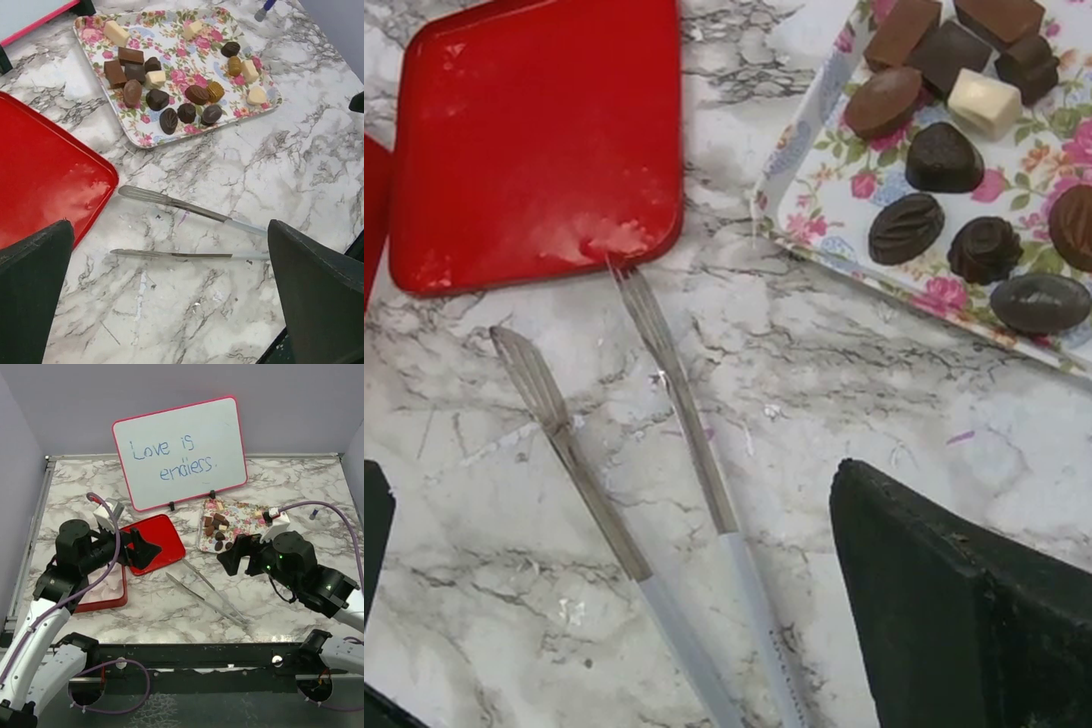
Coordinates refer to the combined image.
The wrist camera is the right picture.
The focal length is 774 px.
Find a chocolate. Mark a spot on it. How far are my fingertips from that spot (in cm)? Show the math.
Where the fingertips would meet: pixel (606, 478), depth ≈ 14.9 cm
Chocolate: pixel (943, 158), depth ≈ 33.5 cm
Forward = object depth − fingertip depth = 33.5 − 14.9 = 18.6 cm
Right of the fingertips ≈ 14.1 cm
Down from the fingertips ≈ -11.6 cm
Straight-line distance = √(forward² + right² + down²) = √(18.6² + 14.1² + (-11.6)²) = 26.1 cm
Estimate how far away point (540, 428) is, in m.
0.407
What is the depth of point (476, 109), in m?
0.470
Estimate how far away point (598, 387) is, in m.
0.400
